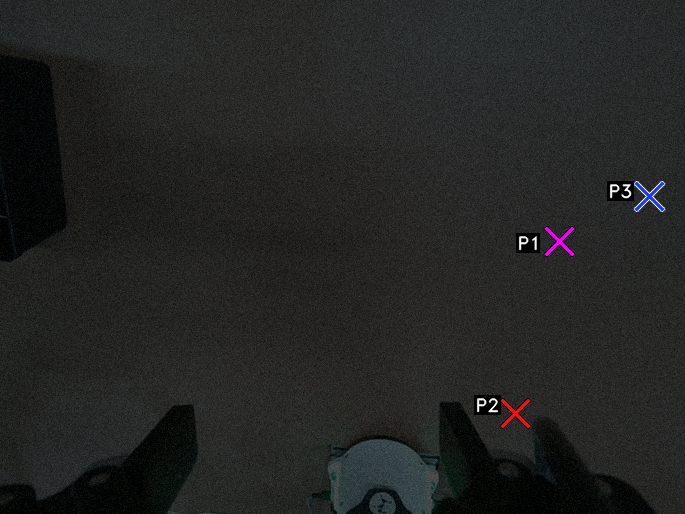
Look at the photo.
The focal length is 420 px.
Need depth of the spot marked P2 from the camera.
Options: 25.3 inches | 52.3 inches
25.3 inches

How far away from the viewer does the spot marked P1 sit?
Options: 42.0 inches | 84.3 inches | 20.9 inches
20.9 inches

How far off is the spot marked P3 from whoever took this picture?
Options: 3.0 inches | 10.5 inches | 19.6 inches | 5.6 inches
19.6 inches

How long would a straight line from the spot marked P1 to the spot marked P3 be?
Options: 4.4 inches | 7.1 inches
4.4 inches

